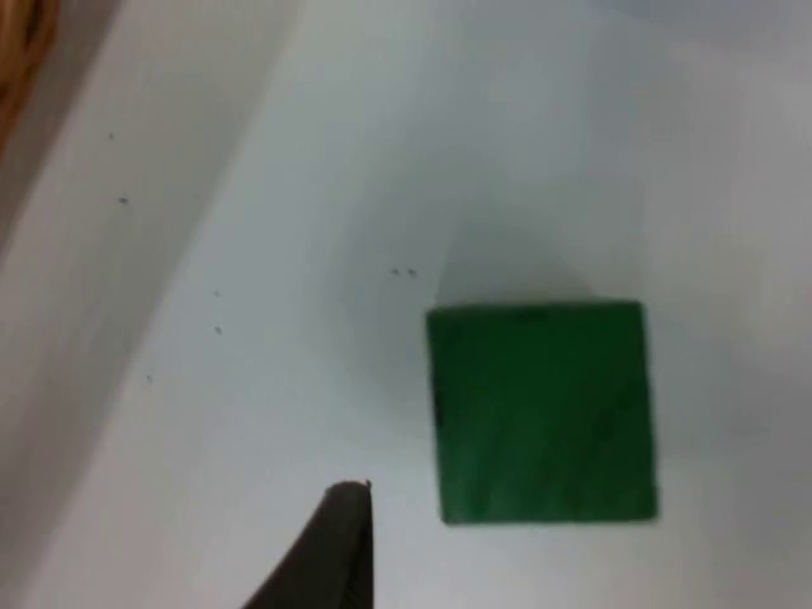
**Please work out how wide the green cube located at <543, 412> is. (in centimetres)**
4.8

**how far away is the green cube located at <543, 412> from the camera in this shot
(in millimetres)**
173

